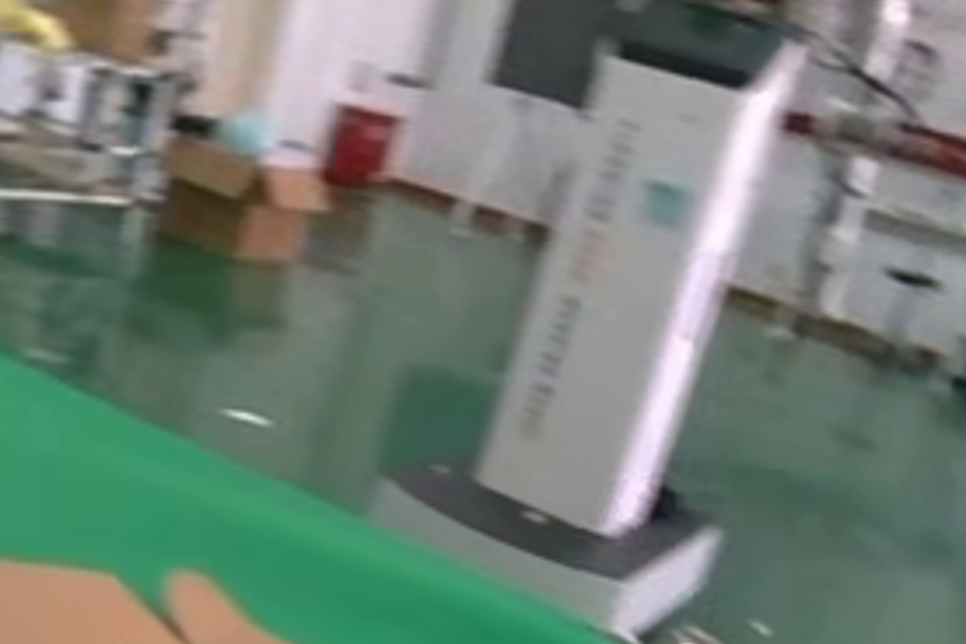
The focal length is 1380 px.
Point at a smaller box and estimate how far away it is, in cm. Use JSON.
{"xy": [229, 204], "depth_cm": 563.7}
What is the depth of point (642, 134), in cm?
241.4
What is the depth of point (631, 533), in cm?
260.8
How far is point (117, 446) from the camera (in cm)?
85.9
